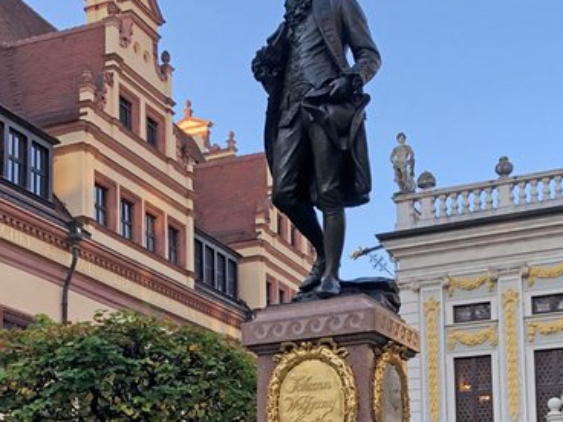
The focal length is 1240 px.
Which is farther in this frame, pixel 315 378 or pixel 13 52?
pixel 13 52

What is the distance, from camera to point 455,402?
31051 millimetres

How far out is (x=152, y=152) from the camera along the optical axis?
3621cm

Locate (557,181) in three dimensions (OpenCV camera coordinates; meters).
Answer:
(7.00, -0.75, 31.42)

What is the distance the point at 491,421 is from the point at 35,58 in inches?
631

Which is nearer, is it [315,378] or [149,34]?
[315,378]

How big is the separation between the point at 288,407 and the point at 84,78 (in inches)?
977

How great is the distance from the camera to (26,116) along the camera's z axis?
33316mm

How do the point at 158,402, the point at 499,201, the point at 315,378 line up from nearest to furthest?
1. the point at 315,378
2. the point at 158,402
3. the point at 499,201

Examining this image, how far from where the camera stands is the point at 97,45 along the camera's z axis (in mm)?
34368

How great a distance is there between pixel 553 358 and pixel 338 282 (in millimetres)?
22106

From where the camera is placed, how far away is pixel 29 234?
29399mm

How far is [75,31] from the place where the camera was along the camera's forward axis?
35131 mm

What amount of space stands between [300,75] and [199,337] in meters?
9.68

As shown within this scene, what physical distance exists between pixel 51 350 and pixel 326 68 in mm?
10057

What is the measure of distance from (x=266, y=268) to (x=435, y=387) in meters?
14.3

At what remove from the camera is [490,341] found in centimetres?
3092

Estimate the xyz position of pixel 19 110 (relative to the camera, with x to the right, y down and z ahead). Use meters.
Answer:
(-7.14, -2.73, 33.73)

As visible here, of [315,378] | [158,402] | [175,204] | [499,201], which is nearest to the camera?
[315,378]

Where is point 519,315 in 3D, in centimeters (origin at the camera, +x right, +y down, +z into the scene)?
(591, 260, 3068)

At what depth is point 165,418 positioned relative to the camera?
17.8 meters

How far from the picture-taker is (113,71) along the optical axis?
34.2 m
